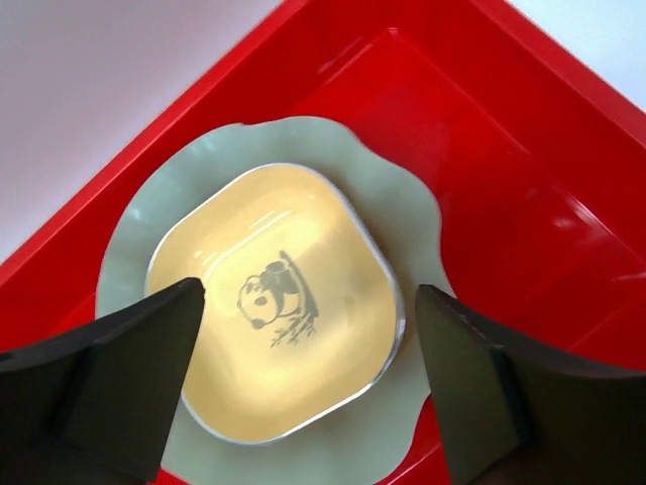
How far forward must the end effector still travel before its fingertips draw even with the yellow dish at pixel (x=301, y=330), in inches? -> 1.5
